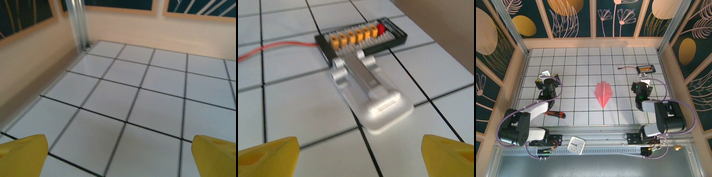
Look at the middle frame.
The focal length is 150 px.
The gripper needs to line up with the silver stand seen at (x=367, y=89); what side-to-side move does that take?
right by 11 mm
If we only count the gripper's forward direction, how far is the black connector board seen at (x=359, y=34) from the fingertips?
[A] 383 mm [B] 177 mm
B
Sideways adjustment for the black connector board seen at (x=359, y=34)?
right by 4 mm
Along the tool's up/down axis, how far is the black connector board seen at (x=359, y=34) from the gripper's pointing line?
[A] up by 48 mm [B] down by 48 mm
A
